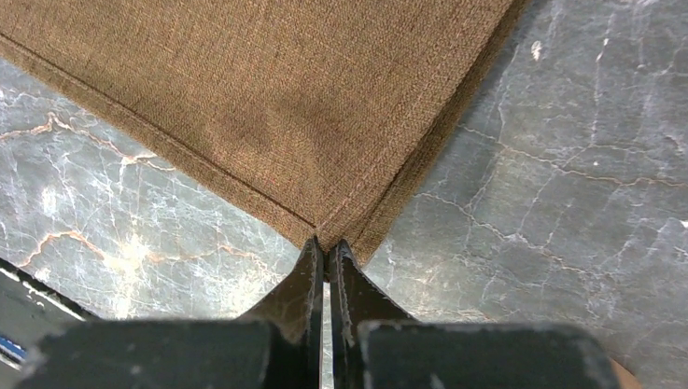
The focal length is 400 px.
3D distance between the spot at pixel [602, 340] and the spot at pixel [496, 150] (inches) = 3
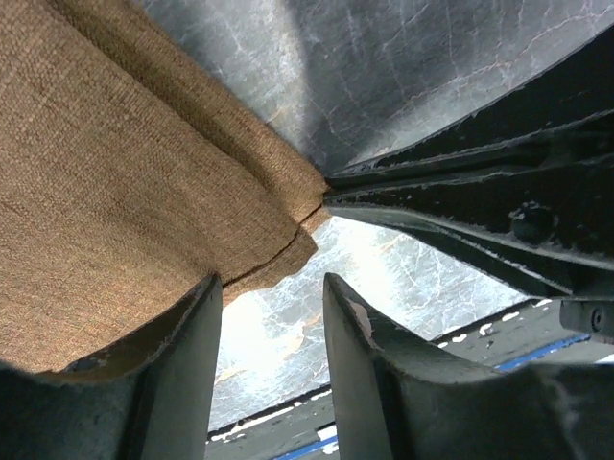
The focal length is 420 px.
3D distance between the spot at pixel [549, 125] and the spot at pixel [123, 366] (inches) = 4
